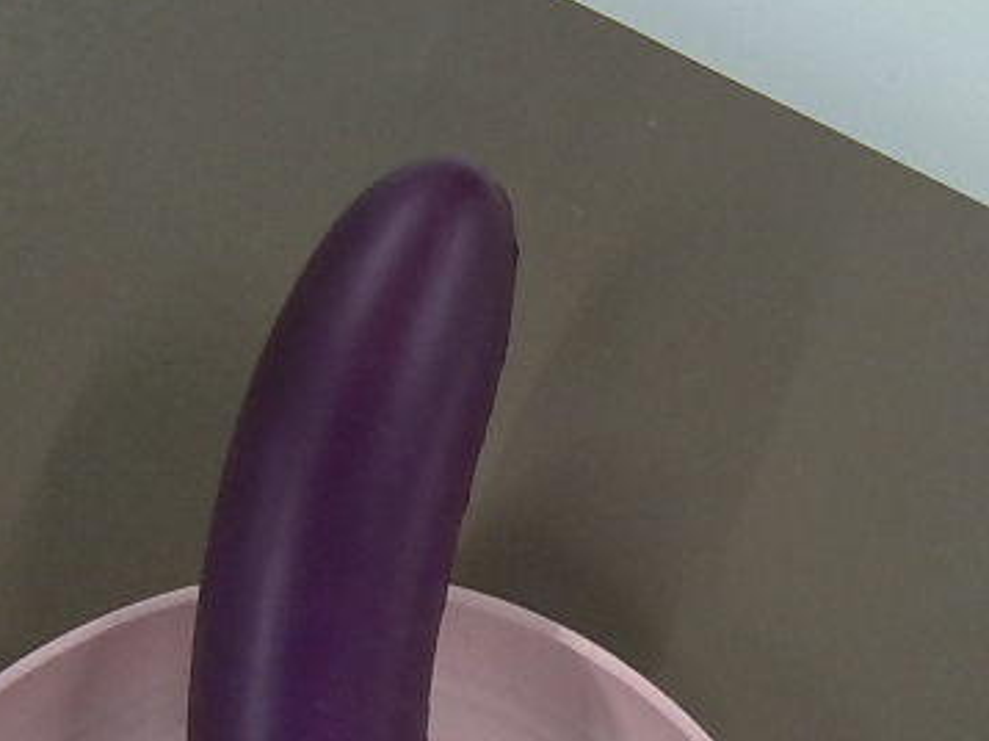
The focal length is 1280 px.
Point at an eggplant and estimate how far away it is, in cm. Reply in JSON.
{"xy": [343, 490], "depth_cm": 20.4}
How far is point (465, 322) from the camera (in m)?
0.21
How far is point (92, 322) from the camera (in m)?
0.28
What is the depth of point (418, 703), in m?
0.22
